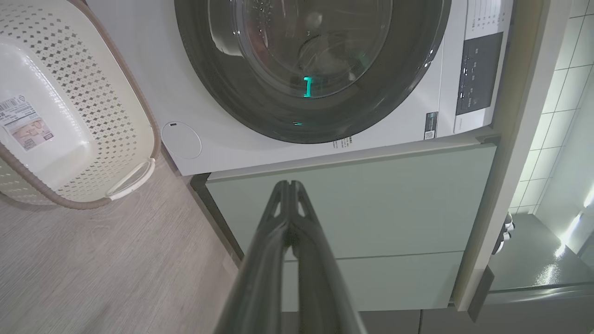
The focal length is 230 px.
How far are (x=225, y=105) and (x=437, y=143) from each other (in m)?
0.504

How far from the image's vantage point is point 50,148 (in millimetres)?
383

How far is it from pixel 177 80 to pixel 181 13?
0.154 meters

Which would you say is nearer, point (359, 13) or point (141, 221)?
point (359, 13)

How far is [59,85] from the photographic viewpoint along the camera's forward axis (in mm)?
402

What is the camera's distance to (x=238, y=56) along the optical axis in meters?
0.464

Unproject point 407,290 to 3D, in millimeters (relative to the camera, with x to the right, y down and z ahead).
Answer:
(439, 516, 879)

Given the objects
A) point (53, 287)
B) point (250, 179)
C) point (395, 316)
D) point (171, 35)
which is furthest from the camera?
point (395, 316)

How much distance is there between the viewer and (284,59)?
490 millimetres

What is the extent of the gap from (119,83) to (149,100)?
0.156 m

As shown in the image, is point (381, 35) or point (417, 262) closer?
point (381, 35)

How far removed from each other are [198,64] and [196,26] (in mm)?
68

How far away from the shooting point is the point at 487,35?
415mm

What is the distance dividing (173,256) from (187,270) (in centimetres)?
7.8

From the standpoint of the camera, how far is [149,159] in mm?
435

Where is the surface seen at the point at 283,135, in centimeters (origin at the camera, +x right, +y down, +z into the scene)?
(-2.8, -5.4, 52.0)

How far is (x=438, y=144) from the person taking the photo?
0.544 metres

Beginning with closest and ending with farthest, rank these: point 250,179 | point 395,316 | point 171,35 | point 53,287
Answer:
1. point 53,287
2. point 171,35
3. point 250,179
4. point 395,316

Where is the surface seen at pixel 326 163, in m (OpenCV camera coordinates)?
(0.079, 0.009, 0.602)

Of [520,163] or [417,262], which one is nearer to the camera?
[520,163]

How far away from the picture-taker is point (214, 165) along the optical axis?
64.5 centimetres

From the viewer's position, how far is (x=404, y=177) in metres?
0.587

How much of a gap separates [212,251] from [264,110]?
1.965 feet
